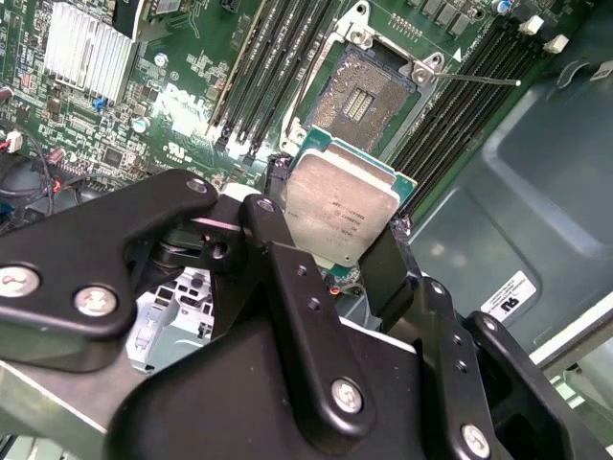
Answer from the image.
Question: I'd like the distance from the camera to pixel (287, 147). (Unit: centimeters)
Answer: Approx. 25.9 cm.

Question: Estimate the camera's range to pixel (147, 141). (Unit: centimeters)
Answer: Approx. 26.0 cm.

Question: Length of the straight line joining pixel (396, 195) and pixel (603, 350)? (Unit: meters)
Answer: Approx. 0.335 m.

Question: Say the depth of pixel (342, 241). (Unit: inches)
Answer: Approx. 6.0 in.

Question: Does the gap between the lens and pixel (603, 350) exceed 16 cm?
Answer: Yep.

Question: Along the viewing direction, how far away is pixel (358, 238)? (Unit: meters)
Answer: Approx. 0.152 m.

